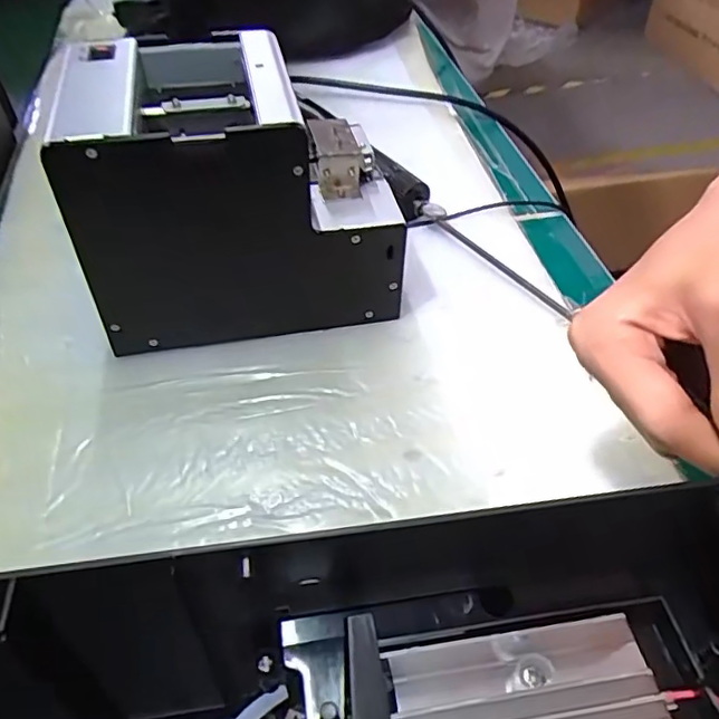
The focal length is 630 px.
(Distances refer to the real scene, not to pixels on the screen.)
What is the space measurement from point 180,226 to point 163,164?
0.035 metres

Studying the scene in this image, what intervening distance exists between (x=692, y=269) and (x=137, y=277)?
10.76 inches

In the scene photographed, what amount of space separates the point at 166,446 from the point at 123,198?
0.131 metres

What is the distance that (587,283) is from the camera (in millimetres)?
459

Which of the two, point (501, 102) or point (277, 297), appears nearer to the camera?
point (277, 297)

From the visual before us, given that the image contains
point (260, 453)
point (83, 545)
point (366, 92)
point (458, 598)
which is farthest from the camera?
point (366, 92)

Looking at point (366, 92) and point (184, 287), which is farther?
point (366, 92)

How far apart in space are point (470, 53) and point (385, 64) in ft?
1.892

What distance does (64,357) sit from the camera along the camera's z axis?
1.282 ft

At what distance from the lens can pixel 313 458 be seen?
34.0 centimetres

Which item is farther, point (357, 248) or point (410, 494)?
point (357, 248)

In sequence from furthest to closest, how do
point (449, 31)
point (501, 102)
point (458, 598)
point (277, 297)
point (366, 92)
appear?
point (501, 102) → point (449, 31) → point (366, 92) → point (277, 297) → point (458, 598)

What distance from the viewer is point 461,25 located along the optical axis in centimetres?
113.2

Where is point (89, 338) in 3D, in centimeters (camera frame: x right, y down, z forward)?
(-17.0, -1.3, 40.0)

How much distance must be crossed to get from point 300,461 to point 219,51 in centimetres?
25.1

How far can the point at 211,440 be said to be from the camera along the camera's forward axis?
0.348 meters

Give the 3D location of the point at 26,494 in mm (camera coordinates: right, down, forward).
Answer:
(-168, 68, 320)

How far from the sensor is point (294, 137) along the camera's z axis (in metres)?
0.309

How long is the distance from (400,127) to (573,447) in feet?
1.331

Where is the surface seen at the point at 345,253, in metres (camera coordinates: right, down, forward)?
(-0.008, -0.061, 0.368)

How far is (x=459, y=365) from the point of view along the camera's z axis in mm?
391

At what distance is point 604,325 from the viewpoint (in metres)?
0.220

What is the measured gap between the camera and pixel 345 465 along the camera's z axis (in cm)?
33.6
